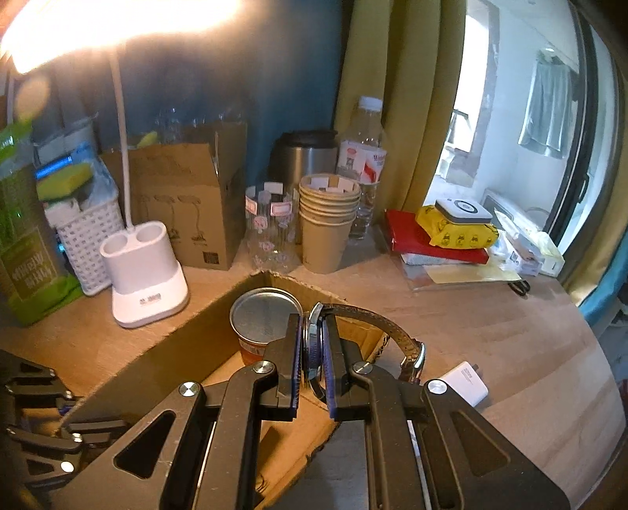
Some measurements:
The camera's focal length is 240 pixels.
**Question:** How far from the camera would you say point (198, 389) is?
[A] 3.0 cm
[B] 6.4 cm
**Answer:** [B] 6.4 cm

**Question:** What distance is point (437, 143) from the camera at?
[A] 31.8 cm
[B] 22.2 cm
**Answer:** [A] 31.8 cm

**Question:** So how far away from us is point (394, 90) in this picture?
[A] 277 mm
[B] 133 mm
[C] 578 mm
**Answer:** [A] 277 mm

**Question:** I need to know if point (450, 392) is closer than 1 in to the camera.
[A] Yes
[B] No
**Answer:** [B] No

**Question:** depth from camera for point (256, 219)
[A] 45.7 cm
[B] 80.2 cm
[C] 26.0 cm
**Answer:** [C] 26.0 cm

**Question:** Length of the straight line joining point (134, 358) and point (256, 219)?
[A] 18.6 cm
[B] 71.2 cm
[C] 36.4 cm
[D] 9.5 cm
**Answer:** [A] 18.6 cm

